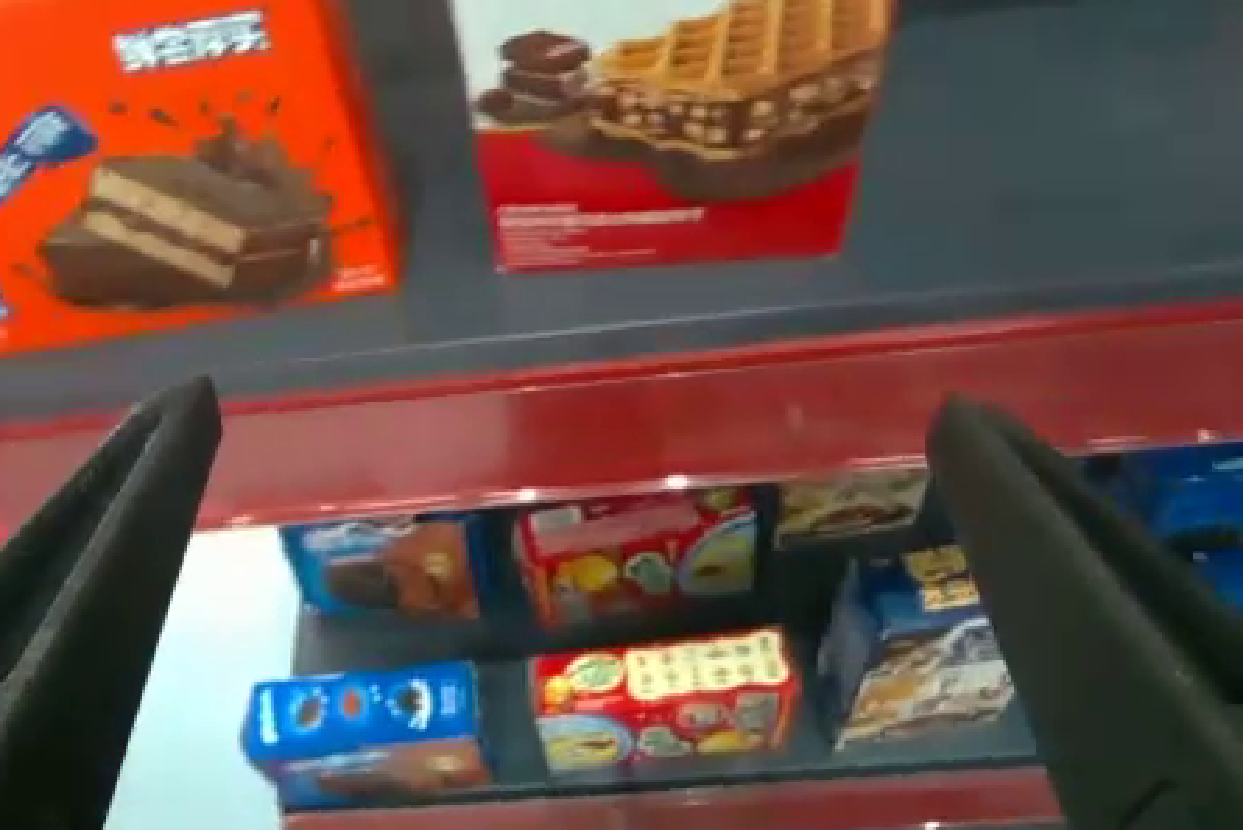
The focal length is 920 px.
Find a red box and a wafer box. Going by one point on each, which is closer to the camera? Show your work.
Red box: pixel (688, 697), depth ~ 50.9 cm
Wafer box: pixel (671, 71), depth ~ 20.9 cm
Compare the depths: 20.9 < 50.9
Closer to the camera: wafer box
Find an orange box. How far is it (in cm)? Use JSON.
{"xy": [12, 155], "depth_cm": 21.5}
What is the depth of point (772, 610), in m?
0.607
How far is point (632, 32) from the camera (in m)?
0.201
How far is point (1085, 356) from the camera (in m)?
0.243
